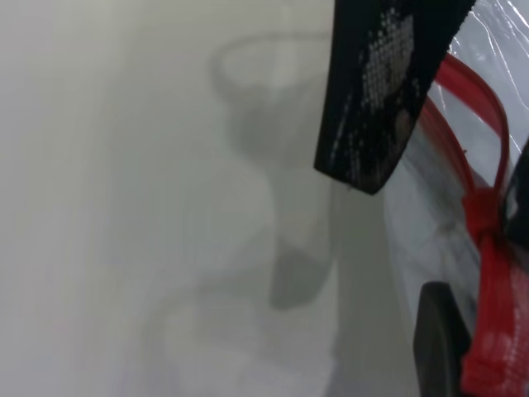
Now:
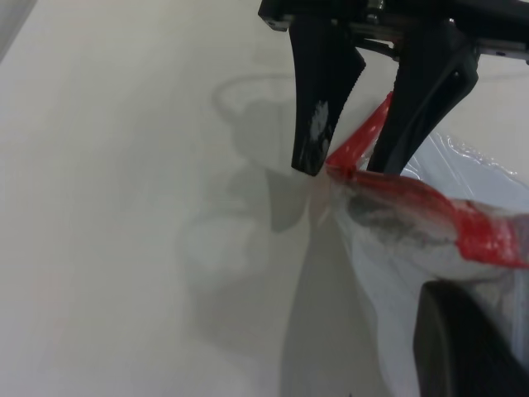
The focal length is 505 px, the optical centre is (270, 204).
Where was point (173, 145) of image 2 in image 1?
[169, 80]
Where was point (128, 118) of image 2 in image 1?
[111, 47]
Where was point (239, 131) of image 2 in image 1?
[254, 58]
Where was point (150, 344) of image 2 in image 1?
[140, 344]
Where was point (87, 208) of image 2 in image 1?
[60, 165]
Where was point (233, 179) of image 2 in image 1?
[247, 122]
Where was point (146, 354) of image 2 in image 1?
[136, 357]
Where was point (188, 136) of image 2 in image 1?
[187, 67]
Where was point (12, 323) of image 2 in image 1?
out of view
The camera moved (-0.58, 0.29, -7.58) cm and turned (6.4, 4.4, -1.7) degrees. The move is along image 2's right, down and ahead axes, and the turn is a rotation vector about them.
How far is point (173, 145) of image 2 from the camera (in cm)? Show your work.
Same point in image 1: (169, 80)
Lens distortion: small
Without the rotation = (169, 80) rotated by (-6.4, -4.4, 1.7) degrees = (133, 133)
Parallax in x = 133 - 173 = -40 px
Pixels from centre = 133 - 270 = -137 px
Depth = (focal length * move right - pixels from centre * move ahead) / parallax = (505 * (-0.58) - (-137) * (-7.58)) / (-40) = (-292.9 - 1038.46) / (-40) = -1331.36 / (-40) = 33.3 cm
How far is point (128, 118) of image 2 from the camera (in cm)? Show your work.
Same point in image 1: (111, 47)
Lens distortion: small
Without the rotation = (111, 47) rotated by (-6.4, -4.4, 1.7) degrees = (76, 99)
Parallax in x = 76 - 128 = -52 px
Pixels from centre = 76 - 270 = -194 px
Depth = (focal length * move right - pixels from centre * move ahead) / parallax = (505 * (-0.58) - (-194) * (-7.58)) / (-52) = (-292.9 - 1470.52) / (-52) = -1763.42 / (-52) = 33.9 cm
